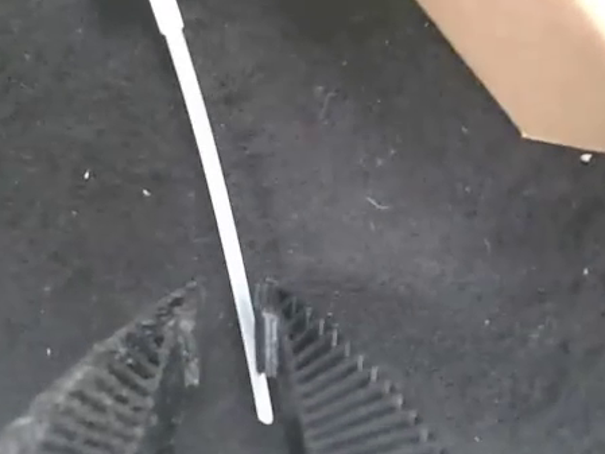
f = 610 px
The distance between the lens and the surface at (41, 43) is 5.0 inches.
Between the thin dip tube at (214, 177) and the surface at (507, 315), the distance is 3.0 inches.
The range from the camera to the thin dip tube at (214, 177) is 5.3 inches.
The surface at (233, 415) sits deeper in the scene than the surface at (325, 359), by 1.5 inches.
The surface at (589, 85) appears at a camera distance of 4.0 inches.
